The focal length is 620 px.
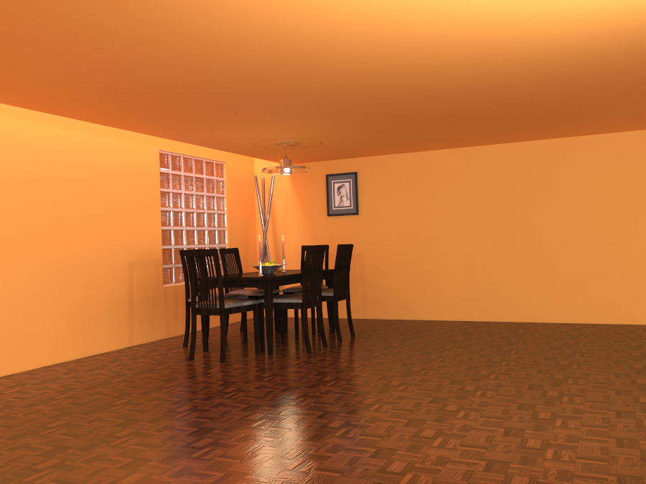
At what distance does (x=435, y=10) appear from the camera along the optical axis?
2.46m

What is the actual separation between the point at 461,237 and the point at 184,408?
12.4 feet

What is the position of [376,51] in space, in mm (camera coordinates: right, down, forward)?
(255, -908, 2965)

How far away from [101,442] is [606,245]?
15.4 feet

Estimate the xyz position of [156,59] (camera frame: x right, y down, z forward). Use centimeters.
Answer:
(-80, -87, 296)

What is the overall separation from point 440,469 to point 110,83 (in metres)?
2.56

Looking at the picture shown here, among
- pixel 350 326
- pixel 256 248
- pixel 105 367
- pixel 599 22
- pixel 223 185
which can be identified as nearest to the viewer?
pixel 599 22

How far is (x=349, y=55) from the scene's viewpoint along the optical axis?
9.89 feet

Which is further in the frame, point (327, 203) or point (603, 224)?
point (327, 203)

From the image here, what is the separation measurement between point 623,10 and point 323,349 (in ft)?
10.2

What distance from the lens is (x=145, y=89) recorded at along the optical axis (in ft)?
11.5

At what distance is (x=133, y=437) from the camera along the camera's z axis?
8.83ft

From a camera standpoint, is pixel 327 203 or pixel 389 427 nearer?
pixel 389 427

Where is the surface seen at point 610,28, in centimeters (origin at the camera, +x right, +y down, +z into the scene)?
(127, -94, 275)

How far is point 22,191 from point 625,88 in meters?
4.05

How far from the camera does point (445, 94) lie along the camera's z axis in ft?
12.8

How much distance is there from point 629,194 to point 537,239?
876 mm

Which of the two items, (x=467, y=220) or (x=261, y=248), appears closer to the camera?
(x=467, y=220)

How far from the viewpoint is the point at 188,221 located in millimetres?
6046

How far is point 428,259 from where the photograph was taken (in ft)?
20.7

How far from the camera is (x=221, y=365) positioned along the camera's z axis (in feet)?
14.0

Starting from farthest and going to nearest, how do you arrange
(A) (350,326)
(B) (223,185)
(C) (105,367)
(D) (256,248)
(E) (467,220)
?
(D) (256,248) → (B) (223,185) → (E) (467,220) → (A) (350,326) → (C) (105,367)

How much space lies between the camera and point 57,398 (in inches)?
136
